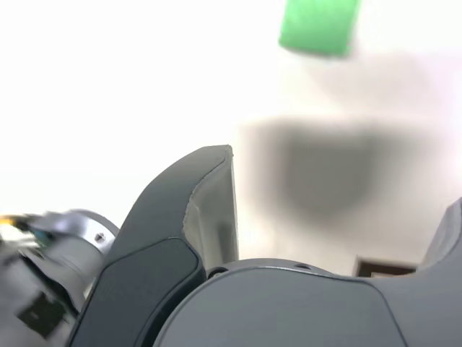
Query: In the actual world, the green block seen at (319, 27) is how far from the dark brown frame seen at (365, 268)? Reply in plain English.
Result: Somewhere around 224 millimetres.
